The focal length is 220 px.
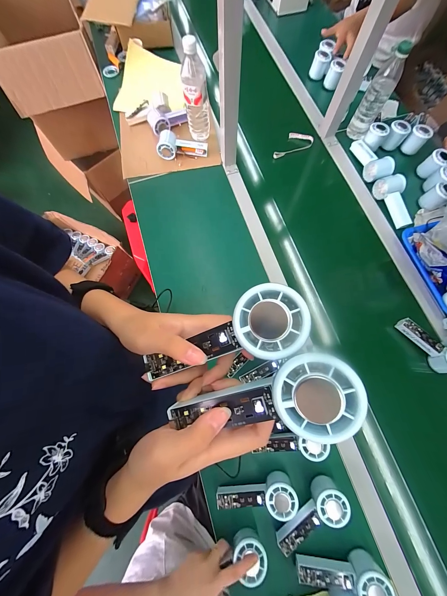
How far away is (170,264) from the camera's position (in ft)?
2.334

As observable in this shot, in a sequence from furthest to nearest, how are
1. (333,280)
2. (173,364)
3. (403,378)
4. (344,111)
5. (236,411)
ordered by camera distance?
1. (333,280)
2. (344,111)
3. (403,378)
4. (173,364)
5. (236,411)

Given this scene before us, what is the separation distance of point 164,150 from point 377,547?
105.3 cm

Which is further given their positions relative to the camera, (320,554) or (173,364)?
(320,554)

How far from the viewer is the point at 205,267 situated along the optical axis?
717 millimetres

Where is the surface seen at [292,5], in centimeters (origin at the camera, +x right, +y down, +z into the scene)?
(27.9, -118.5, 89.8)

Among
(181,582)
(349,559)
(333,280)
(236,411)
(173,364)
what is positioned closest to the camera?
(236,411)

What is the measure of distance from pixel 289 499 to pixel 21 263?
0.540 metres

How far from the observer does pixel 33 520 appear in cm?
16.3

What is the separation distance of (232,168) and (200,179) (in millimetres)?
103

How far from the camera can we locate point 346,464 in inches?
19.01

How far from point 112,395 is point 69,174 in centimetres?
135.8

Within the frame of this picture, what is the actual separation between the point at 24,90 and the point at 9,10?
1.200 feet

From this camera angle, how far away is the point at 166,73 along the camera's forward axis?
76.5 cm

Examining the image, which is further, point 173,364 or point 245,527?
point 245,527

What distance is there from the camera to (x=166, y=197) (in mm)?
697

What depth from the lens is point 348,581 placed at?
383 mm

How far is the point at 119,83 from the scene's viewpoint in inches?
31.99

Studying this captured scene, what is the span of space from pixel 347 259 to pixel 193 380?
1.029 metres

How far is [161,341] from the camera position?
7.37 inches

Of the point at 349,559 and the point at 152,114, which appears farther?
the point at 152,114

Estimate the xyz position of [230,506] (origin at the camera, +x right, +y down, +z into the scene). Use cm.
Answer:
(1.4, 39.9, 42.5)

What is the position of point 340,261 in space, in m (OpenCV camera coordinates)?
(0.546, -0.173, 1.037)
